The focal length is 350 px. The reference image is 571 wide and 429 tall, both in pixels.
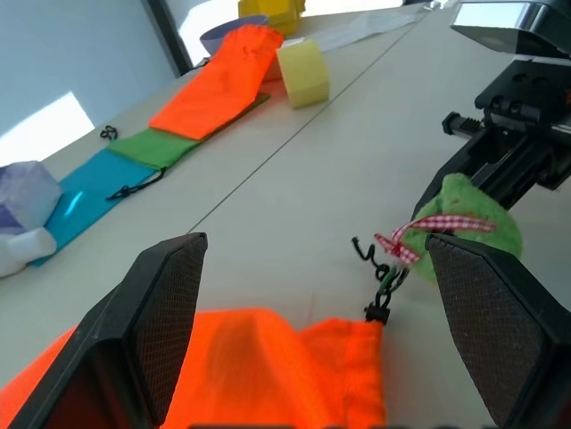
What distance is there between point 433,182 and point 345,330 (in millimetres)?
97

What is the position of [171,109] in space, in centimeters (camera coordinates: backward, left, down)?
(-52.9, 17.2, -16.0)

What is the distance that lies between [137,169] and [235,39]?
0.252 metres

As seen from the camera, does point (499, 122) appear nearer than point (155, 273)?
No

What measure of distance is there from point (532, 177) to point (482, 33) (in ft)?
0.251

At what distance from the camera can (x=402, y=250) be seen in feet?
0.548

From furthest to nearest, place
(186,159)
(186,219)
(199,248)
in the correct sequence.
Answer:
(186,159) → (186,219) → (199,248)

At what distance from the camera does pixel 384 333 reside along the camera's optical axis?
7.46 inches

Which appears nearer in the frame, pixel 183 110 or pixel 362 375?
pixel 362 375

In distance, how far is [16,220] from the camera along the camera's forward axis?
363 millimetres

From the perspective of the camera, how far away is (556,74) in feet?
0.542

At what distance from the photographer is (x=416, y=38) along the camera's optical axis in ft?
1.731

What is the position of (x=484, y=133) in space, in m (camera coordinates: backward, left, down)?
(-0.192, -0.109, -0.045)

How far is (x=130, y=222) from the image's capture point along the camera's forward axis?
35.4 cm

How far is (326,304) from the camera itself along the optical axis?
0.692 ft

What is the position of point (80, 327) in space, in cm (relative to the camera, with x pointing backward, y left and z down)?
(-6.2, 3.6, 2.0)

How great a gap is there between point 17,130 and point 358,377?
33.56 inches

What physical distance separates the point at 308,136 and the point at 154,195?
179 mm

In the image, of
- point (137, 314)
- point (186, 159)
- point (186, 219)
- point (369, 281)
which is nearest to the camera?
point (137, 314)

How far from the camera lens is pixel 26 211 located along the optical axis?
14.87 inches

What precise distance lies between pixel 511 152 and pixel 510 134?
0.046 feet

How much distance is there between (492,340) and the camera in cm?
7.3

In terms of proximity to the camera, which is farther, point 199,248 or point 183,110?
point 183,110
